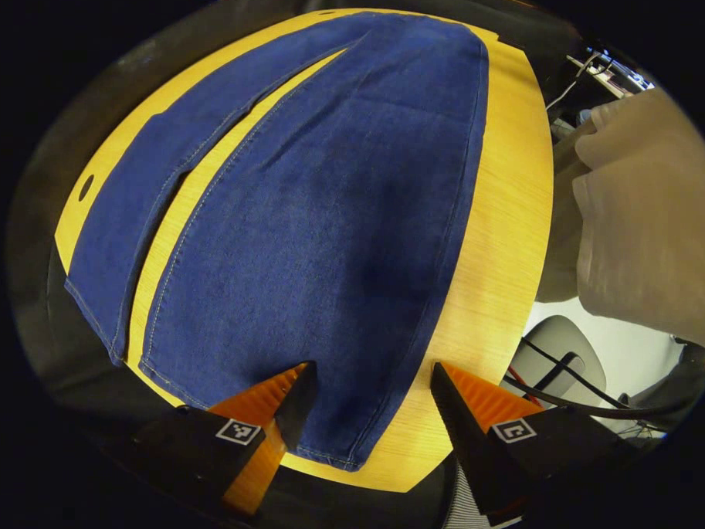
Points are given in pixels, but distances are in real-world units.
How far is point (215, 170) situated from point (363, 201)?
0.396 feet

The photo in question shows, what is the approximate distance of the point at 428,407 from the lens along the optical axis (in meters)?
0.11

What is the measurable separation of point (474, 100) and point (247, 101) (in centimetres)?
20.3

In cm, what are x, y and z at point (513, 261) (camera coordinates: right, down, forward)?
(9.2, -0.3, 12.1)

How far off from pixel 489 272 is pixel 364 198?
8.6cm

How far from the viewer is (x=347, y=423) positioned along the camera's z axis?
0.372 feet

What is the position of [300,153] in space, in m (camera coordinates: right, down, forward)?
(-0.036, -0.084, 0.147)

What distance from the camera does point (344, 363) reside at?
0.12m

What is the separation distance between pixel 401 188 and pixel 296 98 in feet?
0.44

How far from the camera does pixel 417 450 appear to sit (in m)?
0.11

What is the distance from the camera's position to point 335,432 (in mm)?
112

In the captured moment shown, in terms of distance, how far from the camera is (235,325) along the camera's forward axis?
0.13m

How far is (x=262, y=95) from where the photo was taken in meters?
0.17

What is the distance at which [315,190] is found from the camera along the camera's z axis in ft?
0.46

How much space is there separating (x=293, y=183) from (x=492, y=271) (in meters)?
0.13

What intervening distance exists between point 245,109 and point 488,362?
287 millimetres

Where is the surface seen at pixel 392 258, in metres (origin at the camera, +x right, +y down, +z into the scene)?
(0.021, -0.004, 0.128)

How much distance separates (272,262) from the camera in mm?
135
